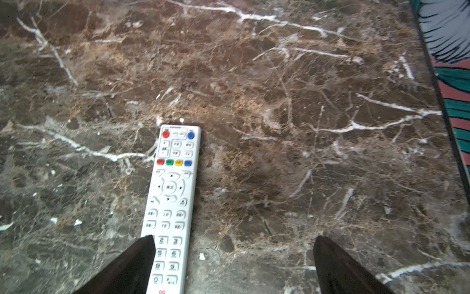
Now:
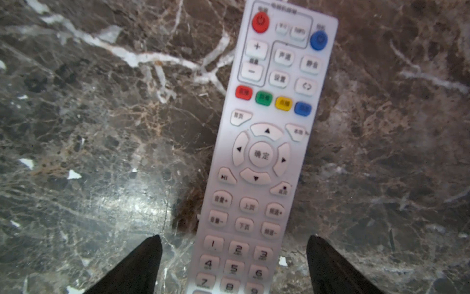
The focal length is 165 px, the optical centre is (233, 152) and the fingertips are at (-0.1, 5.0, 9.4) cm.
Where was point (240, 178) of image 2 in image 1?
[160, 201]
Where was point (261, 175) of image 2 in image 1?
[170, 197]
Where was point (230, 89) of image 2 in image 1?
[155, 161]
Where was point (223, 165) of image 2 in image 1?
[152, 196]
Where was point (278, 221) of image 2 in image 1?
[182, 219]
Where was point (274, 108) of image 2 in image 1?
[174, 165]
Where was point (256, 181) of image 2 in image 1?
[168, 200]
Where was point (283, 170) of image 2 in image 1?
[181, 192]
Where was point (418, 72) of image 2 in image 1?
[250, 136]
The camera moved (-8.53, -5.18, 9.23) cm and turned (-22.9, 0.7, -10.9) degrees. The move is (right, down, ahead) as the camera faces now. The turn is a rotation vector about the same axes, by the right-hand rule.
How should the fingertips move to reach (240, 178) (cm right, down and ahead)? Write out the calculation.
Match in image 1: (160, 201)
Lens distortion: small
With the camera's turn undone = (160, 201) rotated by (22.9, -0.7, 10.9) degrees = (157, 119)
Parallax in x = 157 − 240 = -83 px
Pixels from centre = 157 − 233 = -76 px
Depth = (focal length × move right − pixels from centre × move ahead) / parallax = (165 × (-8.53) − (-76) × 9.23) / (-83) = (-1407.45 − (-701.48)) / (-83) = -705.97 / (-83) = 8.5 cm
Right of the camera = (x − centre x) × depth / focal length = (240 − 233) × 8.5 / 165 = 0.4 cm
Down from the camera = (y − centre y) × depth / focal length = (178 − 152) × 8.5 / 165 = 1.3 cm
From the fingertips = (right, down, depth) − fingertips = (0.4, 1.3, 8.5) − (-0.1, 5.0, 9.4) = (0.5, -3.7, -0.9) cm
Is that point where the fingertips would close? no
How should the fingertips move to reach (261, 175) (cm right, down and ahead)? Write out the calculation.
Match in image 1: (170, 197)
Lens distortion: small
With the camera's turn undone = (170, 197) rotated by (22.9, -0.7, 10.9) degrees = (167, 117)
Parallax in x = 167 − 261 = -94 px
Pixels from centre = 167 − 233 = -66 px
Depth = (focal length × move right − pixels from centre × move ahead) / parallax = (165 × (-8.53) − (-66) × 9.23) / (-94) = (-1407.45 − (-609.18)) / (-94) = -798.27 / (-94) = 8.5 cm
Right of the camera = (x − centre x) × depth / focal length = (261 − 233) × 8.5 / 165 = 1.4 cm
Down from the camera = (y − centre y) × depth / focal length = (175 − 152) × 8.5 / 165 = 1.2 cm
From the fingertips = (right, down, depth) − fingertips = (1.4, 1.2, 8.5) − (-0.1, 5.0, 9.4) = (1.5, -3.8, -0.9) cm
Is that point where the fingertips would close? no
